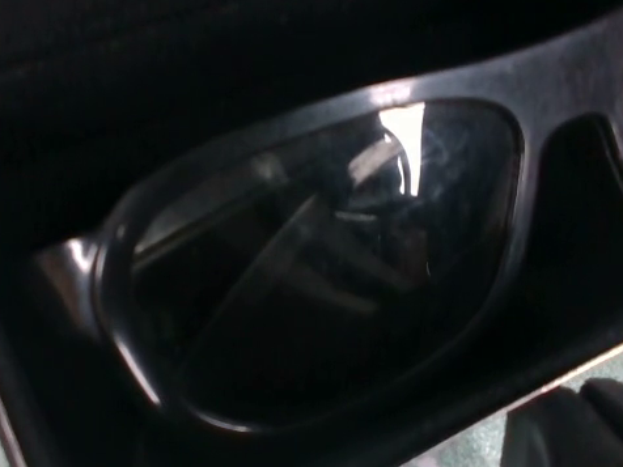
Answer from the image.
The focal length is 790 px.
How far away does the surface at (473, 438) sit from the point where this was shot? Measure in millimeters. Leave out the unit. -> 156
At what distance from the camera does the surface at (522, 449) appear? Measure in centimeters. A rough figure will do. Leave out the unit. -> 10
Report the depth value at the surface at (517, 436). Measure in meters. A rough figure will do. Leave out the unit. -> 0.11
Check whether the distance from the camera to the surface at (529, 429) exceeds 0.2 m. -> No.
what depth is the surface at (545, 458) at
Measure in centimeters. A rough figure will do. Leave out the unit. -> 9
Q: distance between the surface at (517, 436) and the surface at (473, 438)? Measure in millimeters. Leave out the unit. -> 52
